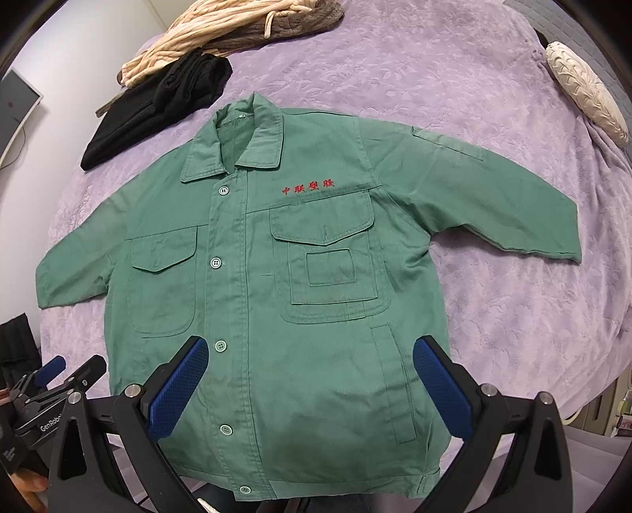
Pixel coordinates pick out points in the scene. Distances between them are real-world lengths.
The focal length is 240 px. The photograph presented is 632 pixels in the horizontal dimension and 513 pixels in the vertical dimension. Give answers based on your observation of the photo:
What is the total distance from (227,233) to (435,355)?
28.6 cm

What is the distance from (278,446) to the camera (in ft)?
0.73

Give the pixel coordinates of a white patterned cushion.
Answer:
[584, 87]

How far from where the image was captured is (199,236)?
31.5cm

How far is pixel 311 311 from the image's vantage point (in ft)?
0.91

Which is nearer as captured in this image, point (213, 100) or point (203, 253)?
point (203, 253)

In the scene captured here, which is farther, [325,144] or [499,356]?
[325,144]

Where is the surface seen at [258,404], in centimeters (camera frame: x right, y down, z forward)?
(-5.9, 15.6, 24.1)

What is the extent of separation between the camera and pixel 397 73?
41.1 centimetres

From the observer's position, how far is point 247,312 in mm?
284

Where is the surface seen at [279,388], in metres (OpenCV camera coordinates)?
(-0.035, 0.135, 0.246)

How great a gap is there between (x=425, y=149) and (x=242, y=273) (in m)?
0.32

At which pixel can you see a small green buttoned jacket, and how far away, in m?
(300, 276), 0.294 m

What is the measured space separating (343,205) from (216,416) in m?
0.32

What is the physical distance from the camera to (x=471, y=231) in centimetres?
26.0

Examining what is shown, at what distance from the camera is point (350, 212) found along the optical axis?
12.00 inches

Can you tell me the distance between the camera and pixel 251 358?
26.4 cm

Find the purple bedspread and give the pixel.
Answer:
[533,315]

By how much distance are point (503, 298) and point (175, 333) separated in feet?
1.45

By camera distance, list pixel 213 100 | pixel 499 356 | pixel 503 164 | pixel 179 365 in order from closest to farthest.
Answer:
pixel 179 365, pixel 499 356, pixel 503 164, pixel 213 100
